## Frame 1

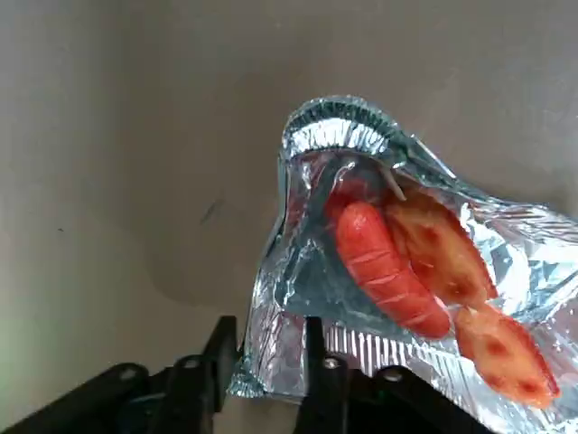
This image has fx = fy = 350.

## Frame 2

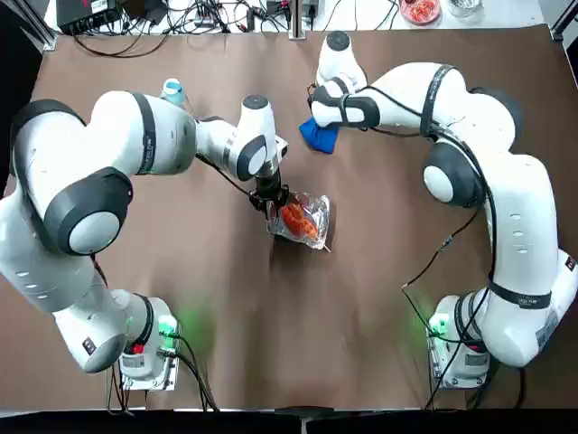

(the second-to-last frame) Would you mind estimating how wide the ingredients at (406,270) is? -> About 2.7 cm
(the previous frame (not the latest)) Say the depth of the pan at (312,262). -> About 18.3 cm
